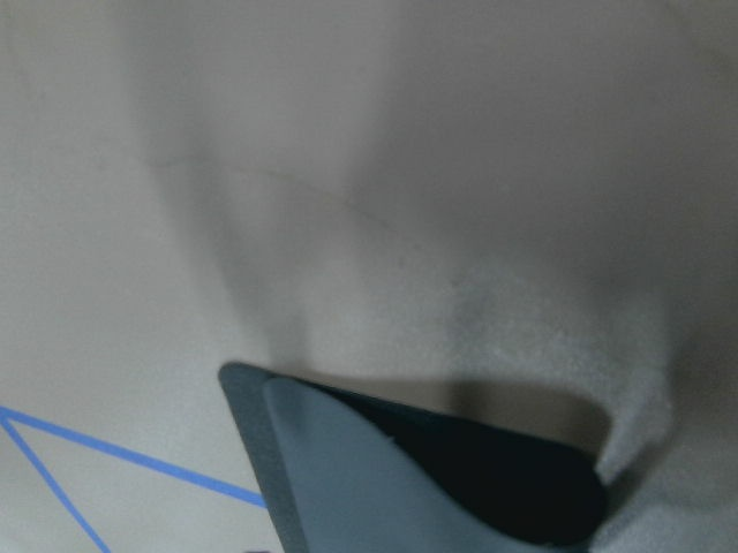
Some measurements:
- Could you estimate how far the surface at (640, 142) is from the camera?
Options: 3.1 inches | 5.7 inches
- 3.1 inches
- In this photo, does the surface at (197, 451) lie less than 3.4 inches from the point the shot was taken from?
Options: No | Yes
- No
- Checking: how far is the surface at (219, 355) from my camera right now?
Options: 9.4 inches | 6.0 inches
- 6.0 inches
- Determine the distance from the surface at (219, 355) to the surface at (640, 142).
Options: 10.0 inches | 4.7 inches
- 4.7 inches
- How far away does the surface at (186, 190) sit from the point where this was shot?
Options: 4.6 inches | 2.1 inches | 1.0 inches | 0.5 inches
- 4.6 inches
- how far is it the surface at (403, 434) to the surface at (713, 228)
Options: 1.6 inches | 6.8 inches | 3.3 inches
- 3.3 inches
- Which one is more in the foreground, the surface at (403, 434) or the surface at (713, 228)?
Options: the surface at (403, 434) | the surface at (713, 228)
- the surface at (713, 228)
